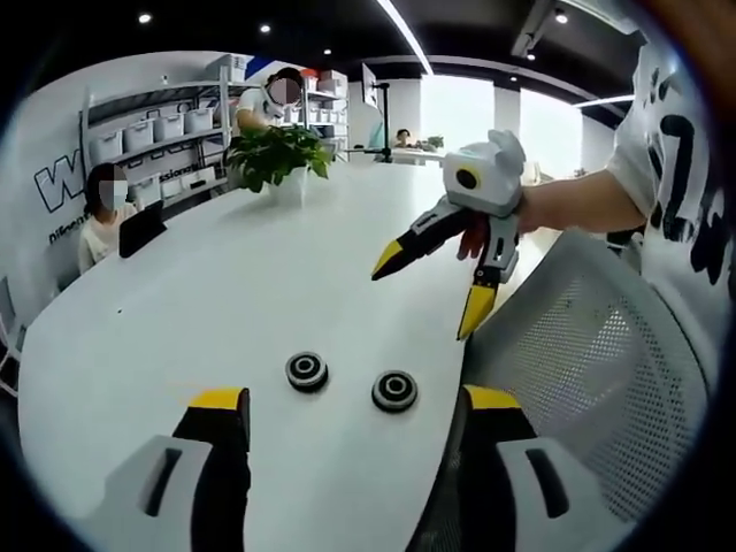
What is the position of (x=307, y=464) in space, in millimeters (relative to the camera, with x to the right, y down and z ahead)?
(-49, 158, 161)

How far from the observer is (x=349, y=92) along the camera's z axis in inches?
170.02

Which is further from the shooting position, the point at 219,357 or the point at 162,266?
the point at 162,266

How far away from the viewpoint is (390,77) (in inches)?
158.37

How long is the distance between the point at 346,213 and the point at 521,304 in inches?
21.66

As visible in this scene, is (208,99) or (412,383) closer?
(412,383)

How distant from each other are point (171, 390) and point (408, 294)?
1.166 ft

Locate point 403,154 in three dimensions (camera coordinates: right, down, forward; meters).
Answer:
(0.506, -1.651, 2.873)

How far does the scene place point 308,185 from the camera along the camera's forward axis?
1.039m

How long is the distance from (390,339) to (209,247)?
1.664 ft

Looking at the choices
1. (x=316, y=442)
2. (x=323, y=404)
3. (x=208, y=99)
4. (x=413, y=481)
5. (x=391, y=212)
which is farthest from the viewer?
(x=208, y=99)

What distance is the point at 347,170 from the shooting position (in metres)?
1.362

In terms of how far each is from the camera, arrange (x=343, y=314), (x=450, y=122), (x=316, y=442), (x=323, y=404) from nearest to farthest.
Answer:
(x=316, y=442) < (x=323, y=404) < (x=343, y=314) < (x=450, y=122)

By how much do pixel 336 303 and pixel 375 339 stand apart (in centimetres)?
8.8

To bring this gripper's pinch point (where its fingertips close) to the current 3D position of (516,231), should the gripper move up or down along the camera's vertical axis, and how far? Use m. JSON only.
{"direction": "up", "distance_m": 0.107}

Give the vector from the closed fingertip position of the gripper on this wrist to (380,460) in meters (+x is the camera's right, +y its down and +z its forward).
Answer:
(0.010, 0.096, 0.051)

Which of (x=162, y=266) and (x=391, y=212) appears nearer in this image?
(x=162, y=266)

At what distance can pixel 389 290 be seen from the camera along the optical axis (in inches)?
14.58

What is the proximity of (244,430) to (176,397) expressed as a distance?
22.4cm

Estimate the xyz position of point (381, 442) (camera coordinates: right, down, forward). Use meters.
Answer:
(0.015, 0.144, 0.181)

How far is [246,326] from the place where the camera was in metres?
0.304

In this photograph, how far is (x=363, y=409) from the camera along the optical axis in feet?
0.689

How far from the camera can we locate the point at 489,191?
0.631ft

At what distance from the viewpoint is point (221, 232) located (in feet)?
1.975

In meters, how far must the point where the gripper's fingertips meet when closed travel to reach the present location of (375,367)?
0.142

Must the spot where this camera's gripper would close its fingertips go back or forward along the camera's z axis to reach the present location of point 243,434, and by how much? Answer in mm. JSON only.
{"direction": "back", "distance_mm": 43}

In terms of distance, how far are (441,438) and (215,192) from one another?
2.848m
